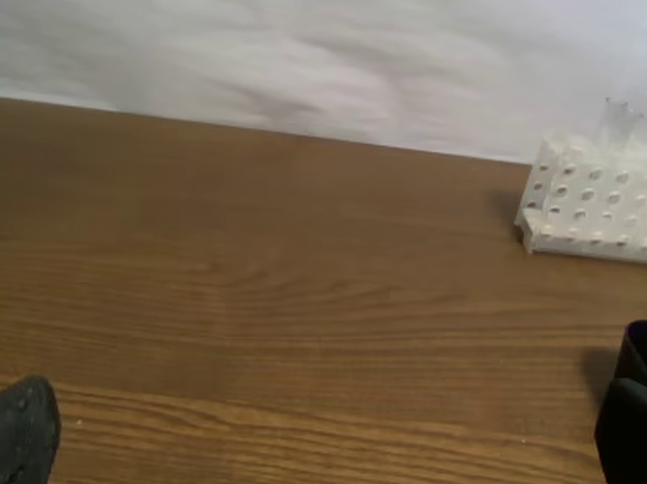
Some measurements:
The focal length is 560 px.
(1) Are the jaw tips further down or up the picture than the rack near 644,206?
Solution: Down.
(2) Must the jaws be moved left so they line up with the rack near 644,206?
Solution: No.
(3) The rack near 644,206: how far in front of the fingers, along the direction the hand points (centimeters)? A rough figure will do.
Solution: 35
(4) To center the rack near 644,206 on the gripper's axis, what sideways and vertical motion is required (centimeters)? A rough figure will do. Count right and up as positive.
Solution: [24, -12]
